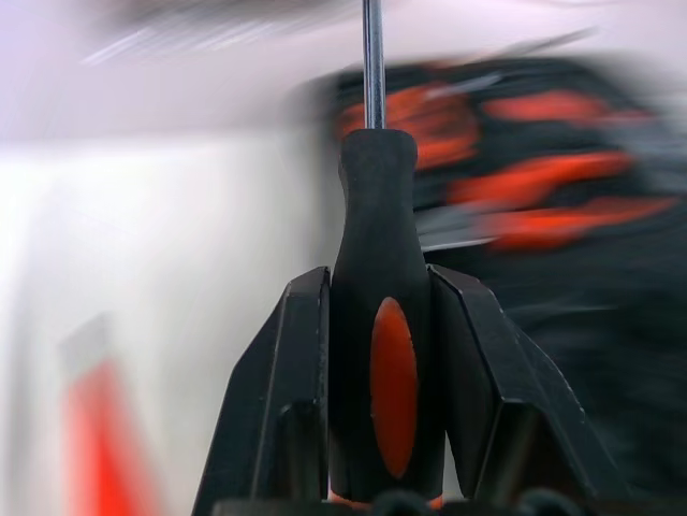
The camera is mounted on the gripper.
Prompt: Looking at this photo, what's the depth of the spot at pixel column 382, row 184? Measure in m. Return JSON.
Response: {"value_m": 0.093}

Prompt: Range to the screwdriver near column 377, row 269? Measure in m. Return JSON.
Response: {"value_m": 0.079}

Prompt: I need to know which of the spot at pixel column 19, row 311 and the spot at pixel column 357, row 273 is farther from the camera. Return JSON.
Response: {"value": "spot at pixel column 19, row 311"}

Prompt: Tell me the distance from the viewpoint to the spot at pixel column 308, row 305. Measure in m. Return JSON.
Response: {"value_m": 0.072}

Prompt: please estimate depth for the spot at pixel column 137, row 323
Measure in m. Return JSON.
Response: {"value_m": 0.178}

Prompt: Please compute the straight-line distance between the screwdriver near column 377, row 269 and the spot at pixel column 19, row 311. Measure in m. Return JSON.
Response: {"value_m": 0.169}

